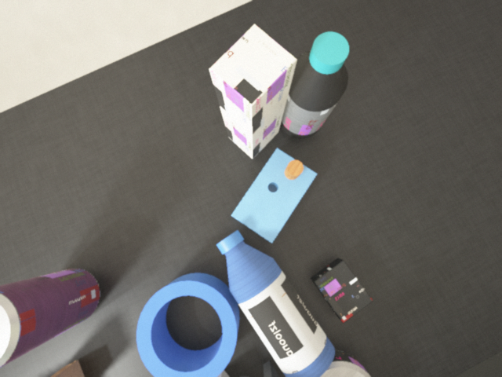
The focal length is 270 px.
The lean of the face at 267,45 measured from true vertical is 90°.
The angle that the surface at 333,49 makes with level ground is 0°.
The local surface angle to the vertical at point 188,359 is 0°.
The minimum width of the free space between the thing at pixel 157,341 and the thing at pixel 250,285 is 0.5 cm.
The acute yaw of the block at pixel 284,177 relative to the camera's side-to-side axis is 56°.
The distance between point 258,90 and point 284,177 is 14.5 cm.
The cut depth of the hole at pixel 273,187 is 1.8 cm.
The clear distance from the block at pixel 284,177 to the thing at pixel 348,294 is 6.6 cm.
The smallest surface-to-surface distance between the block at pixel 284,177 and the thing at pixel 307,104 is 3.1 cm.
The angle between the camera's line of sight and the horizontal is 82°.
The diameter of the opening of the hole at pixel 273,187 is 1.3 cm.
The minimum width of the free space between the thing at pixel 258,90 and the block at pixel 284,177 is 1.7 cm.
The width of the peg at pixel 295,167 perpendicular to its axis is 1.8 cm.
